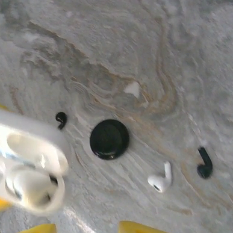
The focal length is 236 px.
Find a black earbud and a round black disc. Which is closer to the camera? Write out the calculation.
Black earbud: at (203, 162), depth ≈ 23.5 cm
Round black disc: at (109, 138), depth ≈ 27.3 cm
Compare the depths: 23.5 < 27.3
Answer: black earbud
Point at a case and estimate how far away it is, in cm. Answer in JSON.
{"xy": [5, 159], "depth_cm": 11.1}
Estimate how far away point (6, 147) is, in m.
0.104
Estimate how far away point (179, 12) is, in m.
0.275
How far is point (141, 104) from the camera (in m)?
0.280
